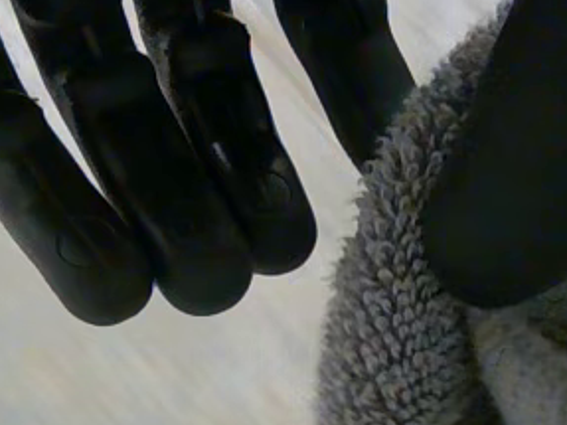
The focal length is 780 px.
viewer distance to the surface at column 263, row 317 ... 0.542 m
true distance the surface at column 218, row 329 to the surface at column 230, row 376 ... 0.035 m
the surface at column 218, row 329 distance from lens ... 0.541 m
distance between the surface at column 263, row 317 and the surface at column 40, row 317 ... 0.160 m
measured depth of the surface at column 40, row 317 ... 0.550 m
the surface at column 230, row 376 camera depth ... 0.529 m
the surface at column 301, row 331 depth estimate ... 0.537 m
